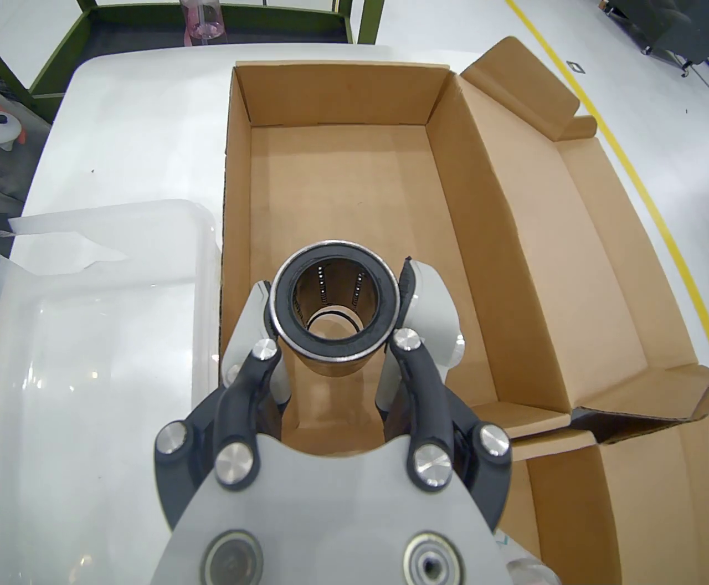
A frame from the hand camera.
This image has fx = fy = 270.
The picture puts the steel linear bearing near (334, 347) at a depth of 4 in.
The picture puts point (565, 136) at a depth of 13 in.
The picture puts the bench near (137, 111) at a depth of 12 in.
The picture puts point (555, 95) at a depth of 11 in.
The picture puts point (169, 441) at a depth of 3 in.
